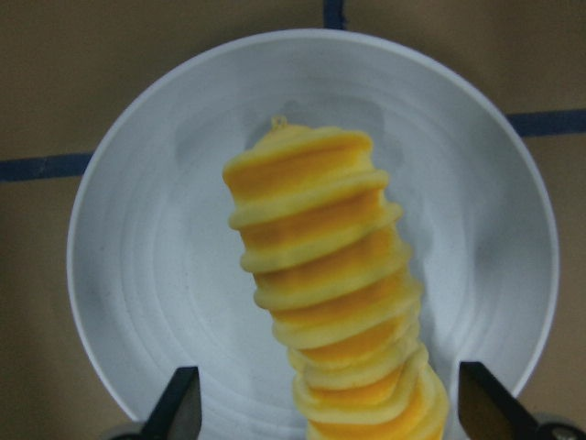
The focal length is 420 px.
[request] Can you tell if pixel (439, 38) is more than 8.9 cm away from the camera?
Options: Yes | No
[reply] Yes
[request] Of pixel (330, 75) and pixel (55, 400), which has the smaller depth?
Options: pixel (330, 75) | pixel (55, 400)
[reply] pixel (330, 75)
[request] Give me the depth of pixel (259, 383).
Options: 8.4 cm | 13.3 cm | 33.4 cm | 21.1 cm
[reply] 21.1 cm
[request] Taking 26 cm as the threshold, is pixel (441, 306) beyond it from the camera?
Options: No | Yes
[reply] No
